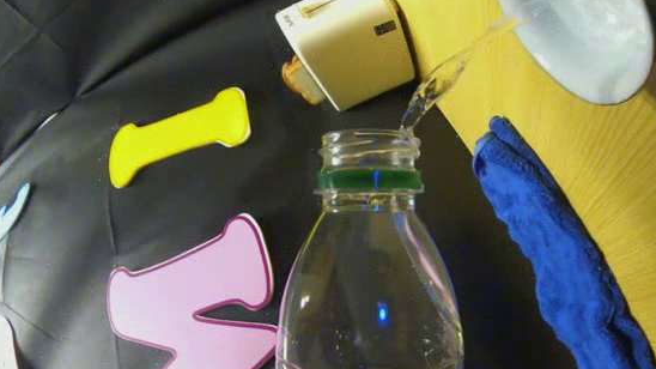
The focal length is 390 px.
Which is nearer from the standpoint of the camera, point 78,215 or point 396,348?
point 396,348

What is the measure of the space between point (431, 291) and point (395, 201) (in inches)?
1.10

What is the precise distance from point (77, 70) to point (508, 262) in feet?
2.708

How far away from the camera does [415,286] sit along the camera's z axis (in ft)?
0.296

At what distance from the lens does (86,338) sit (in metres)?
0.503

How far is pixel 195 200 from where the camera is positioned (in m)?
0.551

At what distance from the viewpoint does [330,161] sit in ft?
0.336

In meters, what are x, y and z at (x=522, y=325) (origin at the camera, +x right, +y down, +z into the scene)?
(0.209, 0.167, 0.347)

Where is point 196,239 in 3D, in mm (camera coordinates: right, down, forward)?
(-188, 83, 519)

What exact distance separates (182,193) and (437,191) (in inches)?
14.76

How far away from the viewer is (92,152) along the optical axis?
2.232 ft

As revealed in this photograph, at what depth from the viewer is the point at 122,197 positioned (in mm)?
613

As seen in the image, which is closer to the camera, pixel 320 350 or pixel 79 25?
pixel 320 350

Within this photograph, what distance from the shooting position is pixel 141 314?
487 mm

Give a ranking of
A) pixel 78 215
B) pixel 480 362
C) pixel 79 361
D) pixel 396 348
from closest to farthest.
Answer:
pixel 396 348 → pixel 480 362 → pixel 79 361 → pixel 78 215

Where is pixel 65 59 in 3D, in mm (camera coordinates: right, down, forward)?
(-526, -308, 602)

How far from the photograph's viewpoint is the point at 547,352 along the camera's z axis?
32.1 cm

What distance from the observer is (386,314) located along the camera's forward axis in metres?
0.087

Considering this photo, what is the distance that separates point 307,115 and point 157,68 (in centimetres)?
33.6

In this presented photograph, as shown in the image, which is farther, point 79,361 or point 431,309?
point 79,361

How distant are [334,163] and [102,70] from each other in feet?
2.419

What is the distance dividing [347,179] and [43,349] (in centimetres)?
79.2

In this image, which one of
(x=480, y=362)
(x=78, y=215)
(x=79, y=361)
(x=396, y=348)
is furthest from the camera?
(x=78, y=215)
